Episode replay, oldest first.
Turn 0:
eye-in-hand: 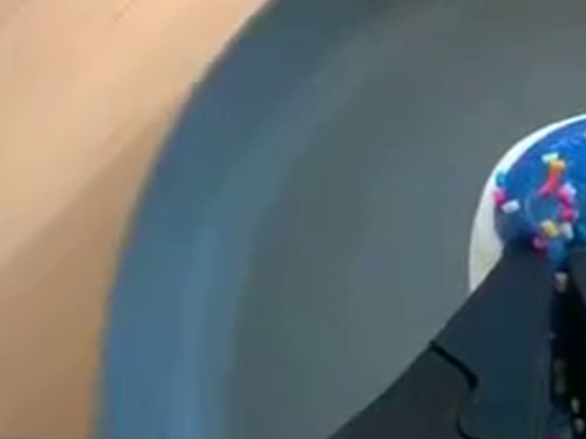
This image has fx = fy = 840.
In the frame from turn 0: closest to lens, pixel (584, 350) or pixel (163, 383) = pixel (584, 350)
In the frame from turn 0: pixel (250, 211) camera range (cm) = 16.7
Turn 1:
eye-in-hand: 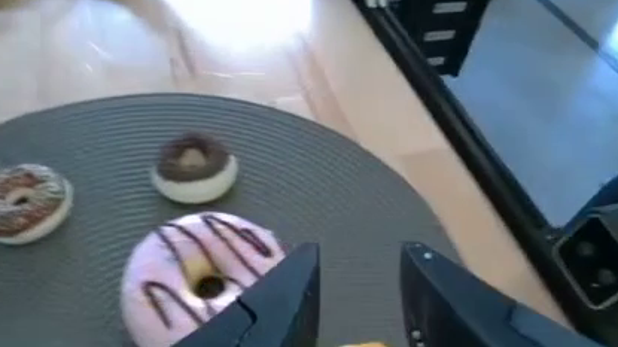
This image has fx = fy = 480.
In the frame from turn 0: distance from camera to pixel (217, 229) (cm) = 16.6
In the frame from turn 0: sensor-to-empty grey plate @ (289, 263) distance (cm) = 16.6
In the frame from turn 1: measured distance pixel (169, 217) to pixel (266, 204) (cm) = 5.7
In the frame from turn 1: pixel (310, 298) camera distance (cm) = 8.1
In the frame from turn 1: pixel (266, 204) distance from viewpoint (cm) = 29.6
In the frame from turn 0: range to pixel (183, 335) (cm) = 16.1
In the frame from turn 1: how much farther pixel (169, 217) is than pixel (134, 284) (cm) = 6.0
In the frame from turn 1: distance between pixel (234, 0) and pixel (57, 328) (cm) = 32.1
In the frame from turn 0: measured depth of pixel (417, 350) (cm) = 15.8
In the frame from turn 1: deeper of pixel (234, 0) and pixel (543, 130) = pixel (543, 130)
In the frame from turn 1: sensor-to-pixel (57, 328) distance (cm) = 23.3
